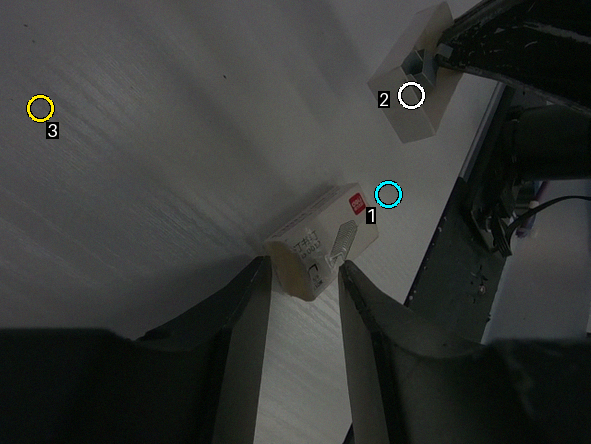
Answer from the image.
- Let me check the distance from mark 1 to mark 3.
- ~16.8 centimeters
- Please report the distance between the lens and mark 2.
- ~12.6 centimeters
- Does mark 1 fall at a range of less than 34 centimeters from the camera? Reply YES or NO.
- YES
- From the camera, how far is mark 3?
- ~9.8 centimeters
